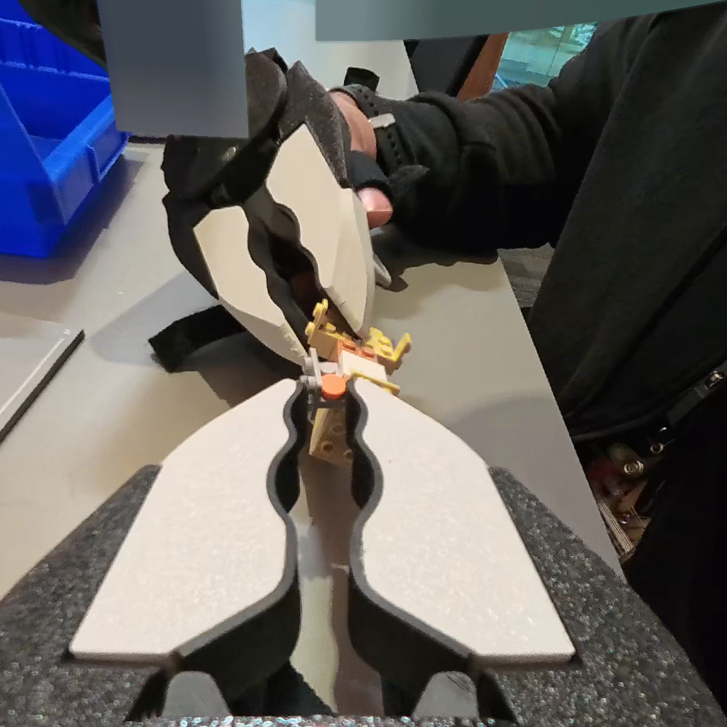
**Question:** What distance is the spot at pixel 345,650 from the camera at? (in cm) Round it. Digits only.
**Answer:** 16

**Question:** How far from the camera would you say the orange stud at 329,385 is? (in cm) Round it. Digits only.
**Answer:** 14

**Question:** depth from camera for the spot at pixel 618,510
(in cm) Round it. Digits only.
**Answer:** 26

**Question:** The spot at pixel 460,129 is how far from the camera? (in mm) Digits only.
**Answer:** 389

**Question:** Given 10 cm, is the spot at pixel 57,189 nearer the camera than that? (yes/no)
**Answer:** No

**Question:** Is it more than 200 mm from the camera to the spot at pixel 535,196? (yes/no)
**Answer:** Yes

